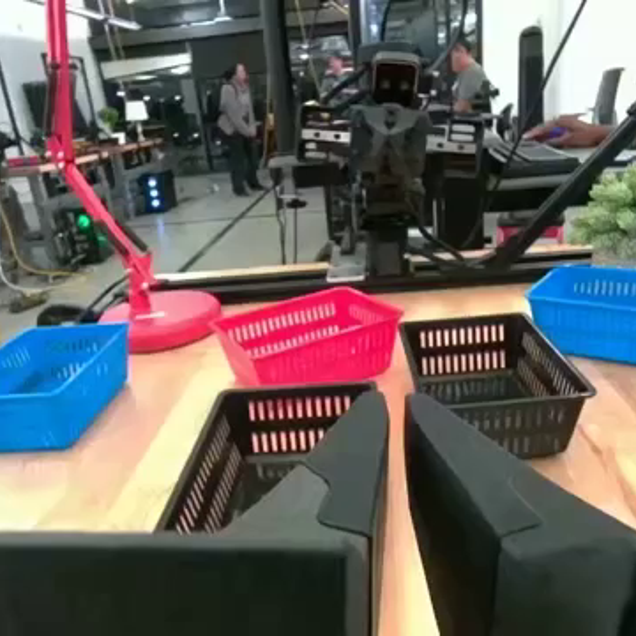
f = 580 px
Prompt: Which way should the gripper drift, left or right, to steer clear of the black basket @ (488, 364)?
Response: Left

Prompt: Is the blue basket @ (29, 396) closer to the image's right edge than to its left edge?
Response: No

